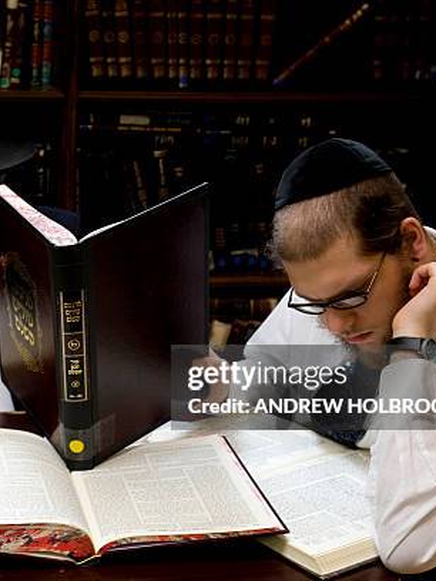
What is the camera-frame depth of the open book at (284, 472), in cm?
116.7
